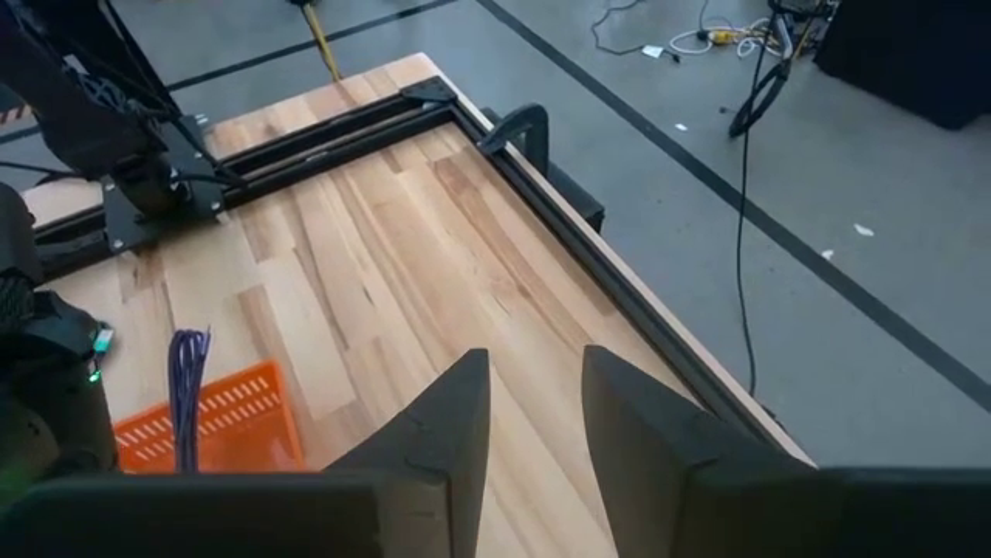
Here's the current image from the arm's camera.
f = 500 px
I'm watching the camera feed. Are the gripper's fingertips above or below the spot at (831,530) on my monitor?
In the image, the gripper's fingertips are above the spot at (831,530).
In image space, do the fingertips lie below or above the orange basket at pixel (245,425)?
In the image, the fingertips are above the orange basket at pixel (245,425).
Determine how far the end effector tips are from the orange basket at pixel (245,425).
I estimate 40.7 cm.
